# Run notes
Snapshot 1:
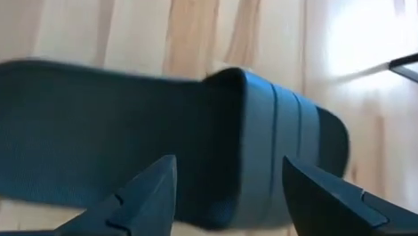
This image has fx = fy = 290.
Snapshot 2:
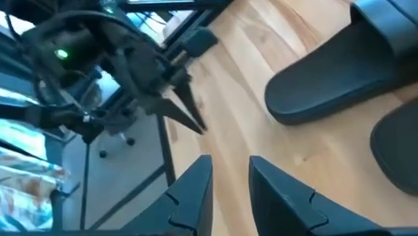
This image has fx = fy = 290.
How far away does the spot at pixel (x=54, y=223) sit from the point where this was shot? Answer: About 246.9 cm
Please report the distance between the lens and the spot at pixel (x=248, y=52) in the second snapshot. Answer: About 51.5 cm
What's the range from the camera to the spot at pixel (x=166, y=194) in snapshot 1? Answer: About 8.4 cm
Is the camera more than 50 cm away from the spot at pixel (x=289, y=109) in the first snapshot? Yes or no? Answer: No
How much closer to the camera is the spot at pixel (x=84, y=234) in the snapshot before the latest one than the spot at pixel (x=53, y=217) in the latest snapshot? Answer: 247.3 cm
